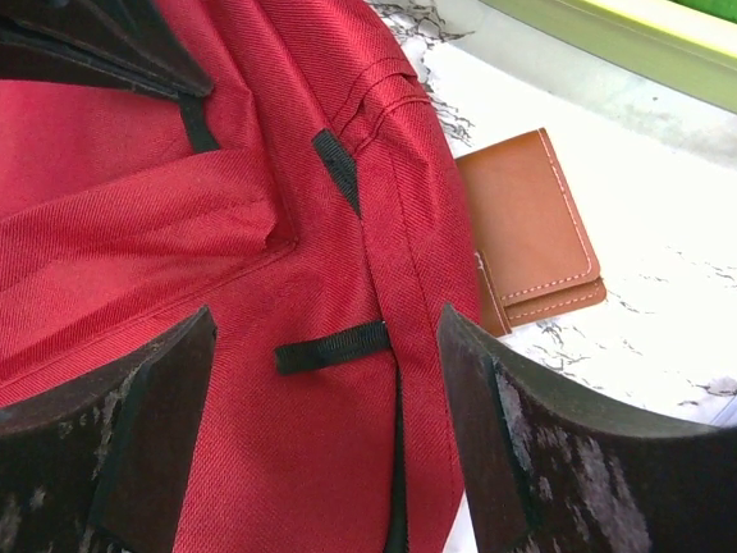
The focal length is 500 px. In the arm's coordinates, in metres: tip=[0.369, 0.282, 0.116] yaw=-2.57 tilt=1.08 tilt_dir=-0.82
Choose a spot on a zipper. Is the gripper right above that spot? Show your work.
Zipper: pixel (394, 543)
Where the gripper would land: (367, 330)
Gap right in the image ~ 0.011 m
Gap up in the image ~ -0.071 m
Image right, in the arm's axes = (cos(yaw), sin(yaw)) = (cos(-2.57), sin(-2.57)) = (-0.841, -0.541)
Image up, in the arm's axes = (-sin(yaw), cos(yaw)) = (0.541, -0.841)
Move = gap right * image right + gap up * image up = 0.011 * (-0.841, -0.541) + (-0.071) * (0.541, -0.841) = (-0.048, 0.054) m
Goal = tip + move = (0.369, 0.282) + (-0.048, 0.054) = (0.321, 0.336) m
Distance to move = sqrt((-0.048)**2 + 0.054**2) = 0.072 m
Lined up (within 0.02 m)? 0.072 >= 0.02, so no
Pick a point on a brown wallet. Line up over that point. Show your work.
Brown wallet: pixel (539, 268)
Where the gripper would land: (367, 330)
Gap right in the image ~ 0.065 m
Gap up in the image ~ 0.025 m
Image right, in the arm's axes = (cos(yaw), sin(yaw)) = (cos(-2.57), sin(-2.57)) = (-0.841, -0.541)
Image up, in the arm's axes = (-sin(yaw), cos(yaw)) = (0.541, -0.841)
Move = gap right * image right + gap up * image up = 0.065 * (-0.841, -0.541) + 0.025 * (0.541, -0.841) = (-0.041, -0.056) m
Goal = tip + move = (0.369, 0.282) + (-0.041, -0.056) = (0.328, 0.226) m
Distance to move = sqrt((-0.041)**2 + (-0.056)**2) = 0.069 m
Lined up to begin with (within 0.02 m)? 0.069 >= 0.02, so no
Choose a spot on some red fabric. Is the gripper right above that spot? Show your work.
Red fabric: pixel (87, 233)
Where the gripper would land: (367, 330)
Gap right in the image ~ -0.115 m
Gap up in the image ~ 0.042 m
Image right, in the arm's axes = (cos(yaw), sin(yaw)) = (cos(-2.57), sin(-2.57)) = (-0.841, -0.541)
Image up, in the arm's axes = (-sin(yaw), cos(yaw)) = (0.541, -0.841)
Move = gap right * image right + gap up * image up = -0.115 * (-0.841, -0.541) + 0.042 * (0.541, -0.841) = (0.119, 0.027) m
Goal = tip + move = (0.369, 0.282) + (0.119, 0.027) = (0.488, 0.309) m
Distance to move = sqrt(0.119**2 + 0.027**2) = 0.122 m
Lined up (within 0.02 m)? 0.122 >= 0.02, so no
